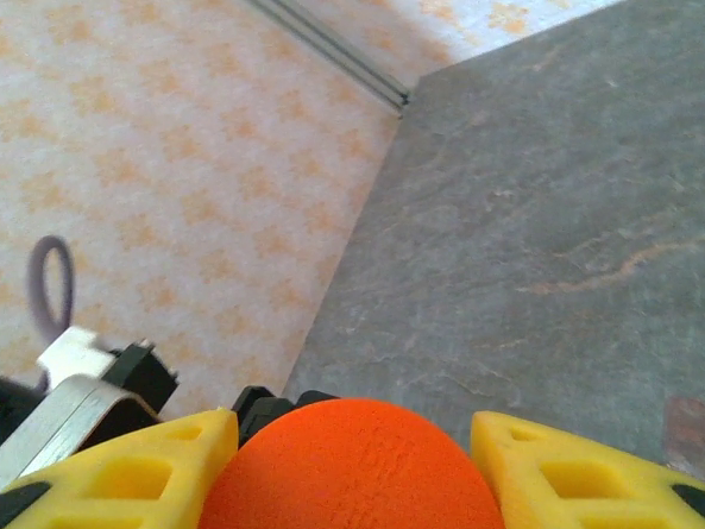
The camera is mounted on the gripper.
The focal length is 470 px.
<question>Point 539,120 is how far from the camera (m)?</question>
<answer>0.490 m</answer>
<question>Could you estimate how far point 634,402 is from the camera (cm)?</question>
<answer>30.8 cm</answer>
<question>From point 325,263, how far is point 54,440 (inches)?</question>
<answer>27.3 in</answer>
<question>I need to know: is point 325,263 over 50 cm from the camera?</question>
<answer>yep</answer>
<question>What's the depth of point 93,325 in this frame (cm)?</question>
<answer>65.7 cm</answer>
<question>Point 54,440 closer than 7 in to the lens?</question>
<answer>yep</answer>
